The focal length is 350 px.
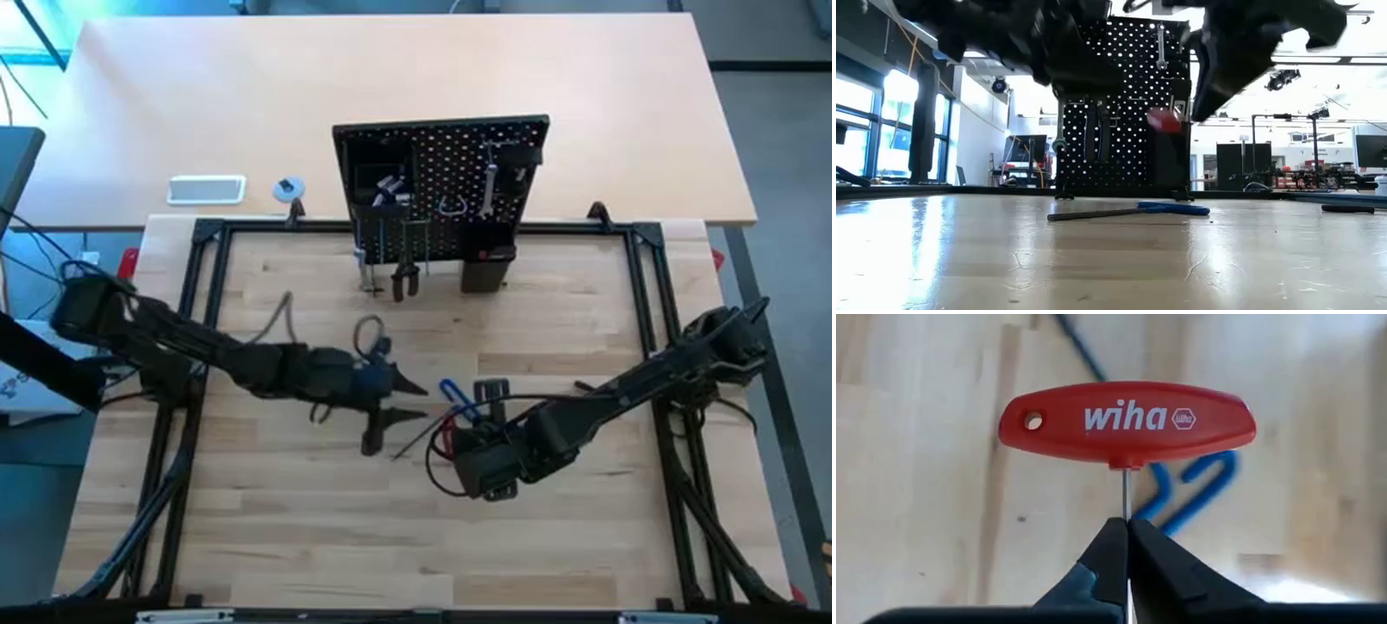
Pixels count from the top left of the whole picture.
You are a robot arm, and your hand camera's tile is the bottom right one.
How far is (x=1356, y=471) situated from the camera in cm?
30.0

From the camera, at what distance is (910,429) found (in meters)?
0.167

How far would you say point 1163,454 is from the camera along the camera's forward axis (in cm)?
10.2

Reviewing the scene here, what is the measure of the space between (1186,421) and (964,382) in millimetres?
129

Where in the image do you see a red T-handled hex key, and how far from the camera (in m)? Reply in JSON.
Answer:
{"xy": [1128, 423], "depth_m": 0.100}

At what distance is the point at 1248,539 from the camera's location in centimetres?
25.2

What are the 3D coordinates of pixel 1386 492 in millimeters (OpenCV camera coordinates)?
(244, 21, 316)

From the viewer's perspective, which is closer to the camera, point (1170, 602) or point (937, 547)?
point (1170, 602)

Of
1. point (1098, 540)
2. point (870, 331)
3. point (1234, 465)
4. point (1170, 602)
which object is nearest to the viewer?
point (1170, 602)

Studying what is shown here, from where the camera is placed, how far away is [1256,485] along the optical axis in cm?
25.6

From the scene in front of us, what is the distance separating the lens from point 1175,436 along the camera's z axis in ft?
0.330

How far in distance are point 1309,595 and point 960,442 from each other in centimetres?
27.7

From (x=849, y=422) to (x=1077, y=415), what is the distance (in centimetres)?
12.8

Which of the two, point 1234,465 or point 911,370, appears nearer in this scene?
point 911,370

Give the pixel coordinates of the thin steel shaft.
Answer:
(1128,493)

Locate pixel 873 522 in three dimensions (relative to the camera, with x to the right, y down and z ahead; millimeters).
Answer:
(-114, 26, 160)

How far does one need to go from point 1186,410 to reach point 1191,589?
0.180ft

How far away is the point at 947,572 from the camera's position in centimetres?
17.2

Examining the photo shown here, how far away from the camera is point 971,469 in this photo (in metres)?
0.178
